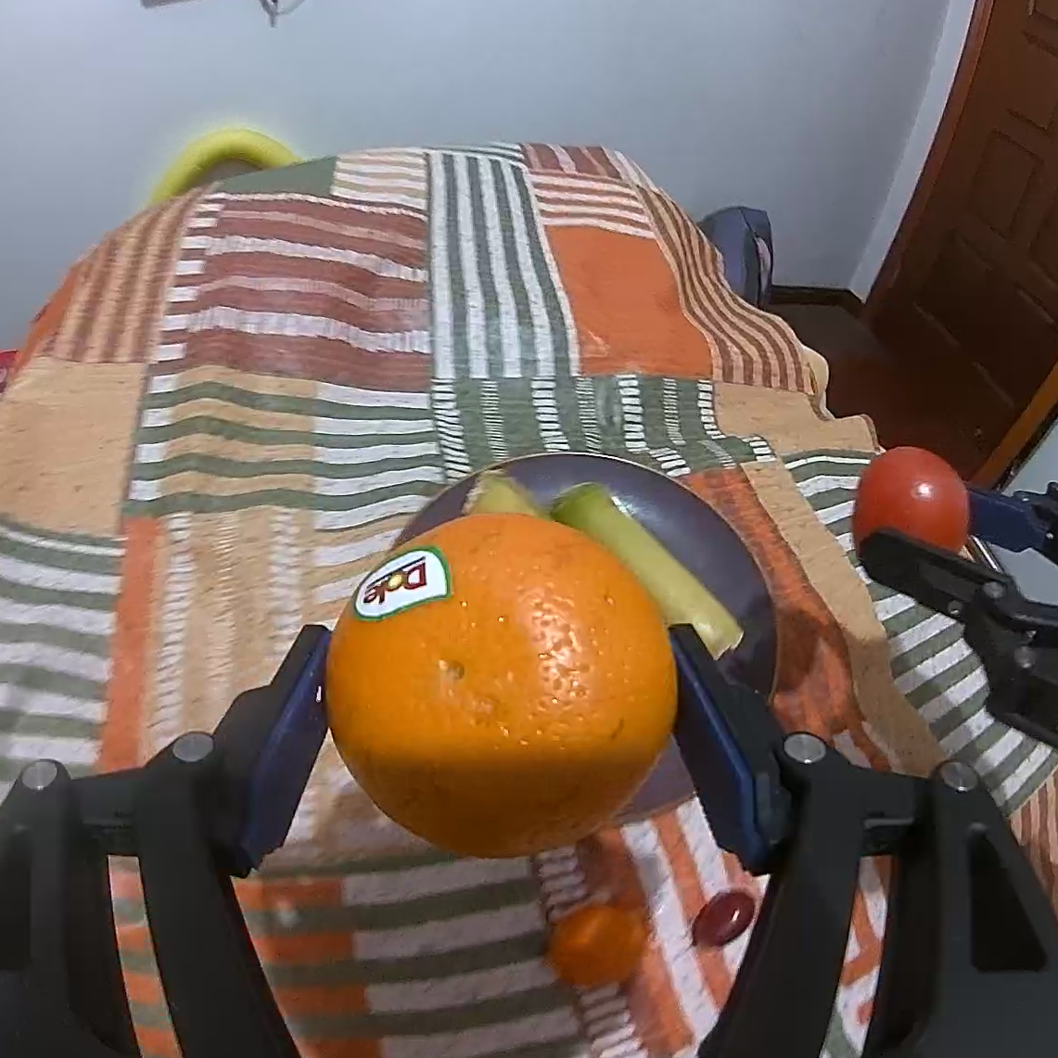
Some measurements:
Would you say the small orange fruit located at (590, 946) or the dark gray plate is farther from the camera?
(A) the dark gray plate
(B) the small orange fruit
(A) the dark gray plate
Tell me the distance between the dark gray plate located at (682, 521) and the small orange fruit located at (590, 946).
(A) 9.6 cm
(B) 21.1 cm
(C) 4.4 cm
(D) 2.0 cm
(B) 21.1 cm
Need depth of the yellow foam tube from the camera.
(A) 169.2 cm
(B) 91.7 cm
(B) 91.7 cm
